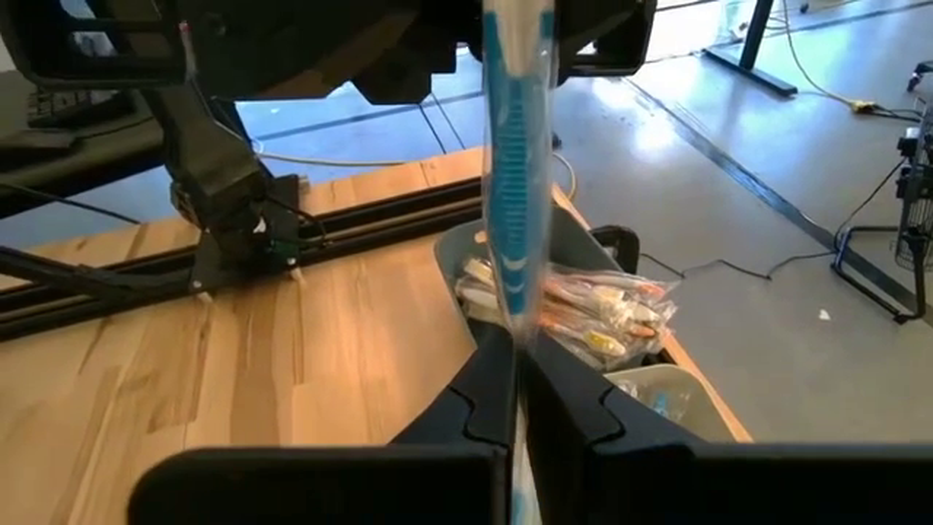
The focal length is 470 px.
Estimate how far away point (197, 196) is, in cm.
47.7
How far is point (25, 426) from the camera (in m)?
0.442
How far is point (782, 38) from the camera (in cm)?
308.1
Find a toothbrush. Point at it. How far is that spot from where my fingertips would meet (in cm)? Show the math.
Where the fingertips would meet: at (521, 342), depth ≈ 10.9 cm
Toothbrush: at (516, 277), depth ≈ 9.9 cm
Forward = object depth − fingertip depth = 9.9 − 10.9 = -1.0 cm
Right of the fingertips ≈ -0.2 cm
Down from the fingertips ≈ -1.5 cm
Straight-line distance = √(forward² + right² + down²) = √((-1.0)² + (-0.2)² + (-1.5)²) = 1.8 cm
